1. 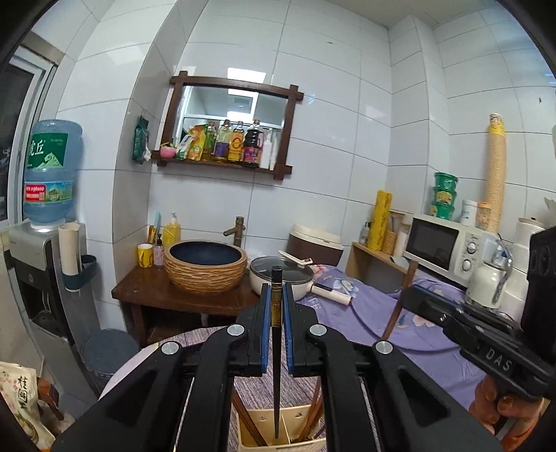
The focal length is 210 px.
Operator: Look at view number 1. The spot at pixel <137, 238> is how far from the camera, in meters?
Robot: 0.935
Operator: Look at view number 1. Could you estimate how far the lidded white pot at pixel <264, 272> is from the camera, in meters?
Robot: 0.858
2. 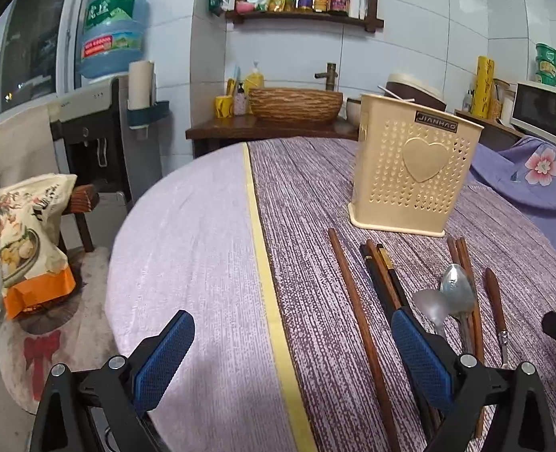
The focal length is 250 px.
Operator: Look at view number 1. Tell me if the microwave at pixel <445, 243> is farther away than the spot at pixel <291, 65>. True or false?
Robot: false
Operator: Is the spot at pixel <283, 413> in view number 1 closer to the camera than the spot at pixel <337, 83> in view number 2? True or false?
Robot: true
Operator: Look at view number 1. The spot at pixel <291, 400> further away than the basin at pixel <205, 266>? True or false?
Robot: false
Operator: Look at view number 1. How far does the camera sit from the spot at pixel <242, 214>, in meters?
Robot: 1.177
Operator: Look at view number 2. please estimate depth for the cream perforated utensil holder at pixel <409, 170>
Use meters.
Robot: 0.234
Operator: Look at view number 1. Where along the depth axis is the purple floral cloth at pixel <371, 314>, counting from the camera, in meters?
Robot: 0.790
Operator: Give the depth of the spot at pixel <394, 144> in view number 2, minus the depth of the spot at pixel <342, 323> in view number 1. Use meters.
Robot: -0.573
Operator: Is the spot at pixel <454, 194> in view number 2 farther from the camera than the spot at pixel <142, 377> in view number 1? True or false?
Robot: true
